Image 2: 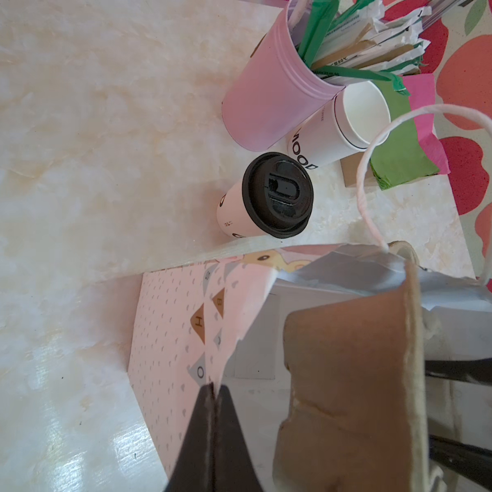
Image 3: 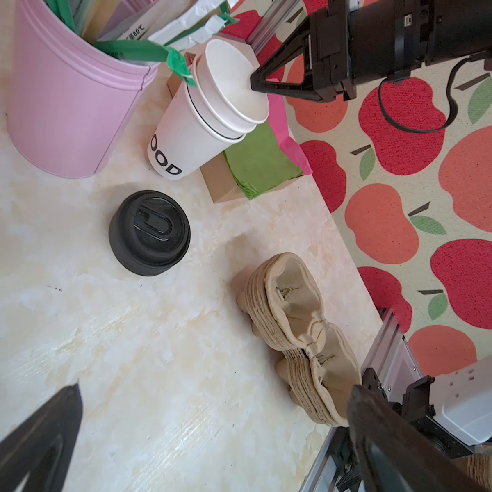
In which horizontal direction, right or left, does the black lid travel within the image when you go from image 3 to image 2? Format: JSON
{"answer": "right"}
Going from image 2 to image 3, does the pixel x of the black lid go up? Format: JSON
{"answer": "no"}
